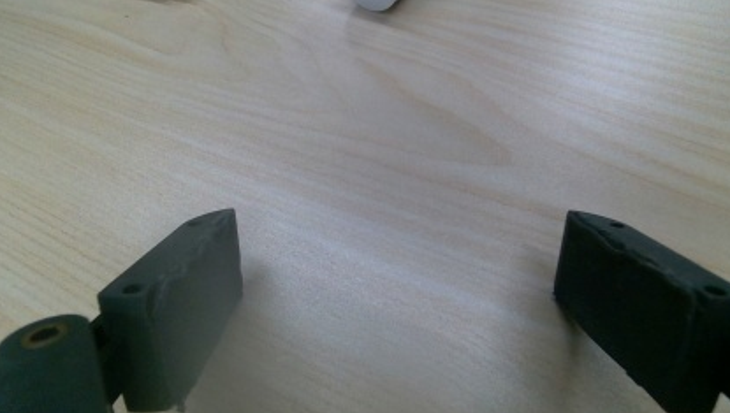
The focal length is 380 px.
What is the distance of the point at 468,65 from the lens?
141 millimetres

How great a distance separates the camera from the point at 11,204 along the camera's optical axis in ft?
0.373

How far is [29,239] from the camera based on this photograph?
4.26 inches

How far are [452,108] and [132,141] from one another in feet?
0.352

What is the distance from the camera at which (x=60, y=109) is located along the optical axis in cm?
13.1

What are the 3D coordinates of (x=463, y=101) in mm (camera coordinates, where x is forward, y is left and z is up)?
(133, -34, 37)

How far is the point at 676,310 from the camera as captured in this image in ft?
0.197

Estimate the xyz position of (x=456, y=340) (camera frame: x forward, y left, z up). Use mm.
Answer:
(95, -23, -33)

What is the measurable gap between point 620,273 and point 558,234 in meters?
0.039

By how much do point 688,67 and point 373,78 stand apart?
0.117 m

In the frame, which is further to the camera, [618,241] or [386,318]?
[386,318]

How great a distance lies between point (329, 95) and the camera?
0.439 feet

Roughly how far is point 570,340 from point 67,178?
0.498ft

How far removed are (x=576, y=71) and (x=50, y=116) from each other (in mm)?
187

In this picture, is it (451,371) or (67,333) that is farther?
(451,371)

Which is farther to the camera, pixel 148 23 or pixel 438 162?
pixel 148 23

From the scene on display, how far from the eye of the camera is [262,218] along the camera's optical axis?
4.38 inches

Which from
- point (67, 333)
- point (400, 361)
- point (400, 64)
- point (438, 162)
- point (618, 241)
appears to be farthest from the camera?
point (400, 64)

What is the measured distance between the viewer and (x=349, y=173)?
0.119 metres

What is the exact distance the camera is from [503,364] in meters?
0.093

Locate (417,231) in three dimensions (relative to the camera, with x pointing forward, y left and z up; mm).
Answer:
(109, -15, -7)

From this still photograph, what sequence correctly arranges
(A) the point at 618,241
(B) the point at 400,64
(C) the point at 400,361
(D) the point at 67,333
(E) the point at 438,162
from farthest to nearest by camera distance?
(B) the point at 400,64
(E) the point at 438,162
(C) the point at 400,361
(A) the point at 618,241
(D) the point at 67,333

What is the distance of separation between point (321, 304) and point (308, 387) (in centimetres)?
2.0
